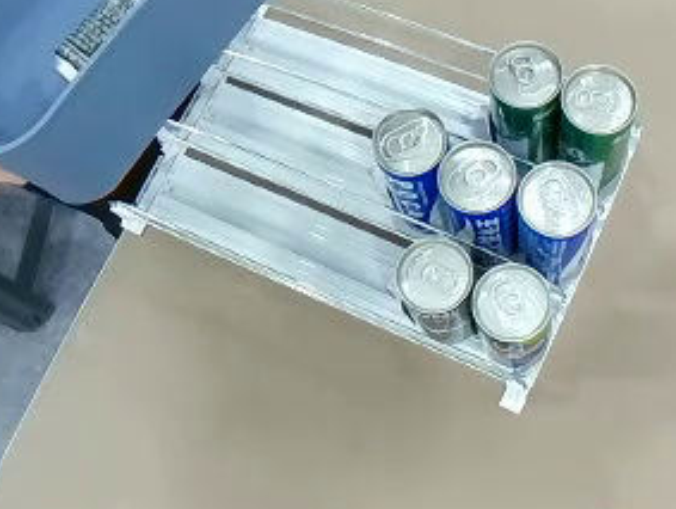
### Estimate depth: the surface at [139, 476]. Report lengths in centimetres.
about 68.8 centimetres

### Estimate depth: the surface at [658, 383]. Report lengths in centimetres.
about 62.7 centimetres

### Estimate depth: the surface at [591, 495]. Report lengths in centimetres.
about 61.4 centimetres

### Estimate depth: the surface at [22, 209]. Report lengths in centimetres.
about 178.0 centimetres

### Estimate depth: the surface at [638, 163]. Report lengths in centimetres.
about 67.6 centimetres

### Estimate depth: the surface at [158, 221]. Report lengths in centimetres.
about 74.1 centimetres

